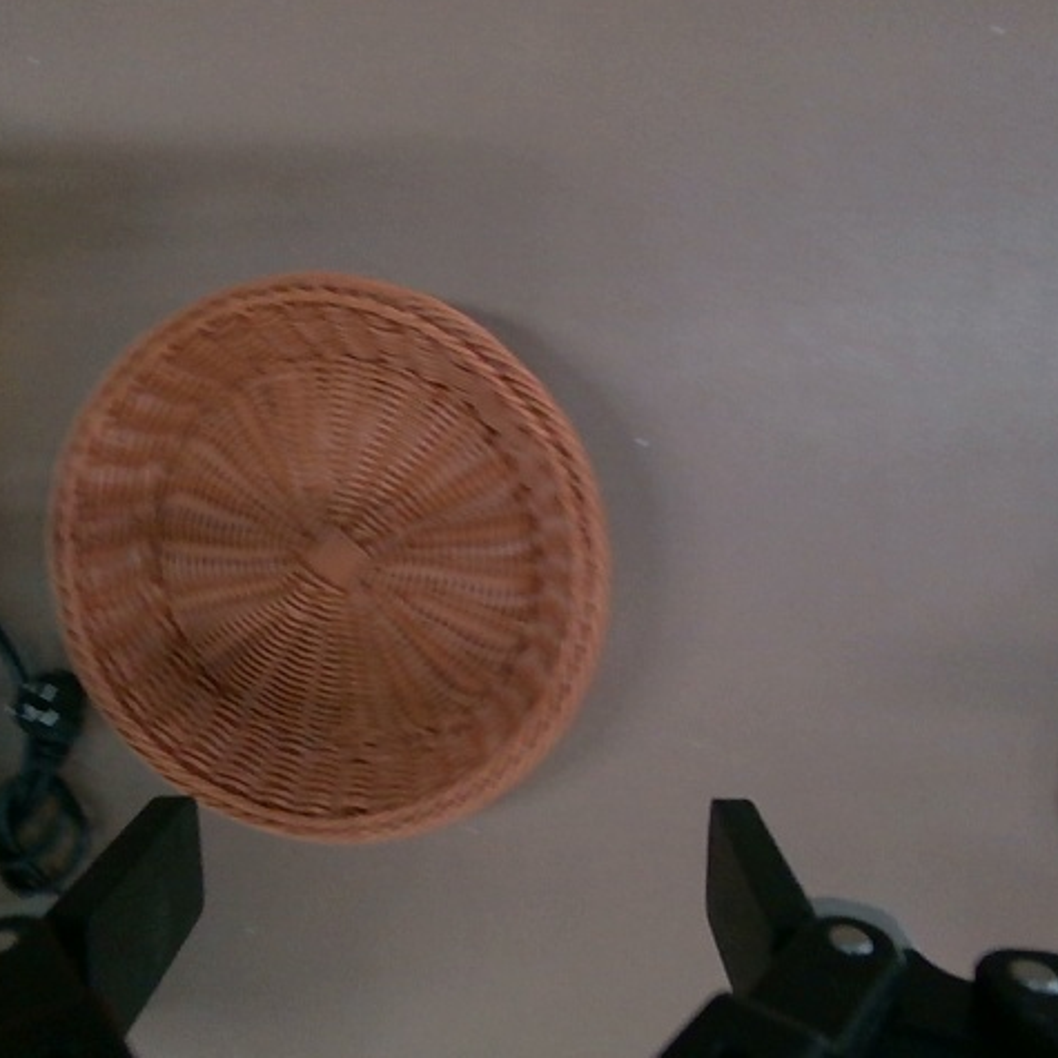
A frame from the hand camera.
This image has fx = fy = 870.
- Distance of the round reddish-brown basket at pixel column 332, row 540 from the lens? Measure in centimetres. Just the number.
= 47.7
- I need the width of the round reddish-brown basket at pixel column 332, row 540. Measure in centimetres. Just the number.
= 29.0
